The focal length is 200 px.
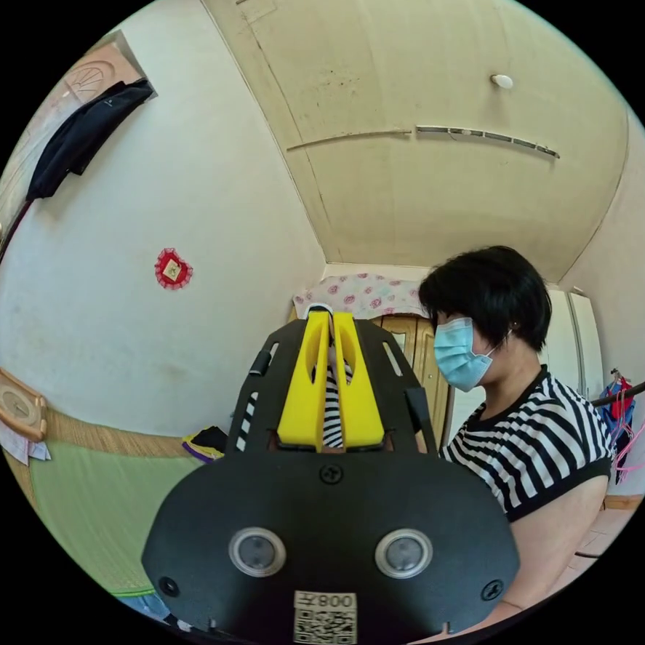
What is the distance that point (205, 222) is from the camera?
1519 mm

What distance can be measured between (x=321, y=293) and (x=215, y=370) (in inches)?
76.35

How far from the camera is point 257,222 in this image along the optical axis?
2.069 metres

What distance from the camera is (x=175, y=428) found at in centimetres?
147.4

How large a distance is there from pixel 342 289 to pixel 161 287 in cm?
241.6

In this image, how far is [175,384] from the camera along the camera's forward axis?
4.880 ft

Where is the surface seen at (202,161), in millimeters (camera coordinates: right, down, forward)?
(-1077, -1401, 1270)

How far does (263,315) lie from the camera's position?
2.470 m

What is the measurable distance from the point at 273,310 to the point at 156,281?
1.517m

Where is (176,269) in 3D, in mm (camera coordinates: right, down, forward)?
(-1193, -423, 1386)

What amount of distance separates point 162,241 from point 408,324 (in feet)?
9.431

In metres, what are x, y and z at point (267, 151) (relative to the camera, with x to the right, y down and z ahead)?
(-0.671, -2.001, 1.855)

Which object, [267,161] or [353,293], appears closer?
[267,161]

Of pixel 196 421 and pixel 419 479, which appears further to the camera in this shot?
pixel 196 421

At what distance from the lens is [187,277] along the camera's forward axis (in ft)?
4.896

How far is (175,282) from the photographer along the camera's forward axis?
1404 mm

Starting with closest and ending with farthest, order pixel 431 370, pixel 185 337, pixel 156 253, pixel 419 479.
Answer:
pixel 419 479, pixel 156 253, pixel 185 337, pixel 431 370

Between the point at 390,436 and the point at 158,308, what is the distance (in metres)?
1.804

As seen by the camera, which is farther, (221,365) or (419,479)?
(221,365)

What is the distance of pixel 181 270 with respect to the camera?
1.433m

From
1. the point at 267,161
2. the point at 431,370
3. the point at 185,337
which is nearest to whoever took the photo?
the point at 185,337

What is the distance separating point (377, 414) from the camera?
68 mm

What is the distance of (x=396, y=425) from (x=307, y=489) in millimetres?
37
